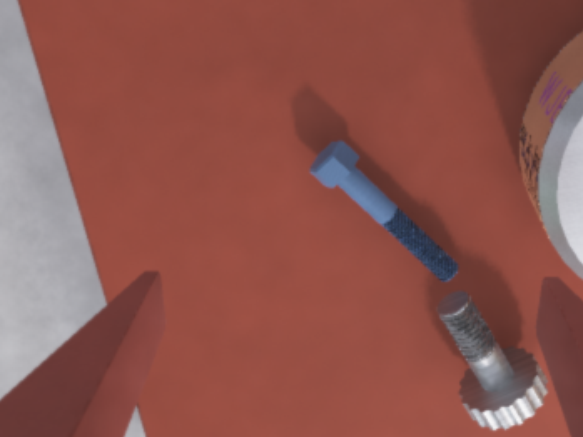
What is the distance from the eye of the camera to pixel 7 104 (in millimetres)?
1126

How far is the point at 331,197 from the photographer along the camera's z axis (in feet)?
0.740

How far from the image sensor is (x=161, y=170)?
0.746ft

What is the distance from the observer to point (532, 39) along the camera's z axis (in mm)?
196

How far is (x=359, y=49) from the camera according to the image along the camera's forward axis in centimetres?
20.3

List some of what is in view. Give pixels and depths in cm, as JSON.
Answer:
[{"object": "bolt", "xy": [381, 207], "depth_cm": 21.5}]

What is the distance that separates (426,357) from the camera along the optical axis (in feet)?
0.824

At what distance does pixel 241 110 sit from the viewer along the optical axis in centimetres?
21.5

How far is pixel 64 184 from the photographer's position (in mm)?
1181
